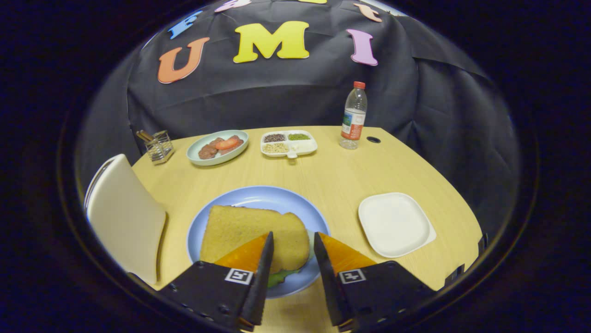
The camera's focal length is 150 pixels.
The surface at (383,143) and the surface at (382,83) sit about 47.9 centimetres from each other.
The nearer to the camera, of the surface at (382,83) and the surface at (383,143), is the surface at (383,143).
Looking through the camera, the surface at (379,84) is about 60.2 centimetres away.
